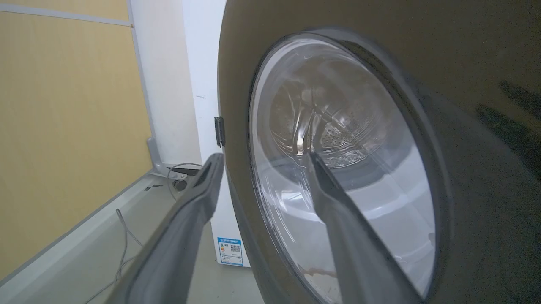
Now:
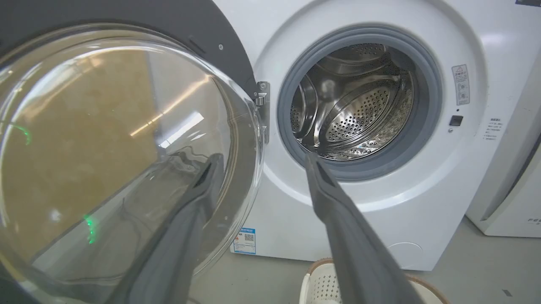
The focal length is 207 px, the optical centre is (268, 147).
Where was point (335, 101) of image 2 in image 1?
[326, 106]
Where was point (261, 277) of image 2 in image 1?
[248, 290]
